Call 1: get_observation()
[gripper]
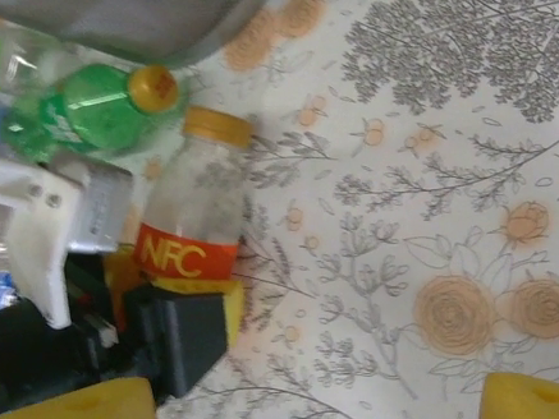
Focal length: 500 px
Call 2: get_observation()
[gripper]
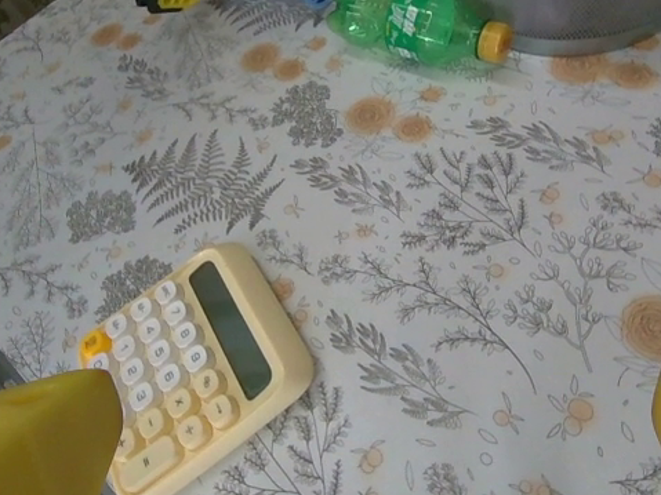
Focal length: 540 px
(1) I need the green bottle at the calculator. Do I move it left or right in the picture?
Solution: Left.
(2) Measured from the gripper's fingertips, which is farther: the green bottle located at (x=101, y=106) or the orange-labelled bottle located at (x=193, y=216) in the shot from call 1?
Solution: The green bottle.
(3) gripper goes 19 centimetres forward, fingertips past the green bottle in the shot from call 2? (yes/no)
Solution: No.
